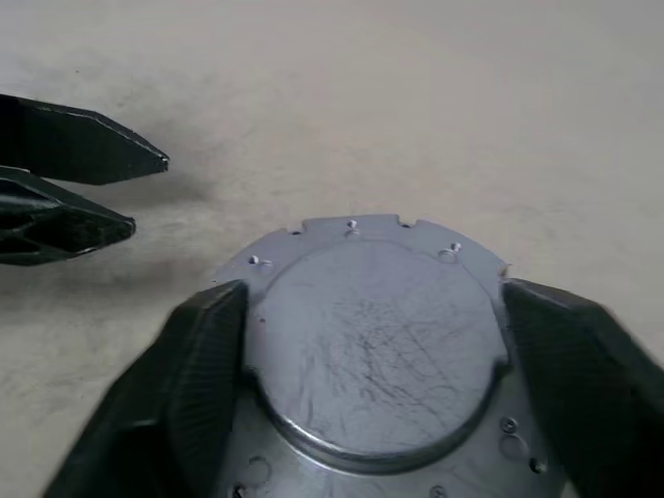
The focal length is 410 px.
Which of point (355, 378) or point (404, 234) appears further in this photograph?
point (404, 234)

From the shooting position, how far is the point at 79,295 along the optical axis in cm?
13.7

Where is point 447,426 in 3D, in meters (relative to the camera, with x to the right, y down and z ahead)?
(0.022, 0.033, 0.076)

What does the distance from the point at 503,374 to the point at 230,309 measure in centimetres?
5.9

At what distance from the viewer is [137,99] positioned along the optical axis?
0.778ft

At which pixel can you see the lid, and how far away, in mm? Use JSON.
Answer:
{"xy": [376, 342], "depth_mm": 88}

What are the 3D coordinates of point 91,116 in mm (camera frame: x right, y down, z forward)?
(-85, -48, 146)

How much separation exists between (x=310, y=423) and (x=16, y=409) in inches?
3.61

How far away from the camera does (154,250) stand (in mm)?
152

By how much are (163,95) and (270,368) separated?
0.210m

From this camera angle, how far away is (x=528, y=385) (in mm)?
83

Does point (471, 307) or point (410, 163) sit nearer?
point (471, 307)

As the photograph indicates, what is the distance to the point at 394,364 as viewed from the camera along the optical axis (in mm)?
85

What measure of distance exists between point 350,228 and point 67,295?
98mm

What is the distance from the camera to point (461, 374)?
83 mm

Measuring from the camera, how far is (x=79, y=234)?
114 mm

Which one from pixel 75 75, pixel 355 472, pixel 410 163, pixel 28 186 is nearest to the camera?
pixel 355 472

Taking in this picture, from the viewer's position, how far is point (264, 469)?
0.076 m
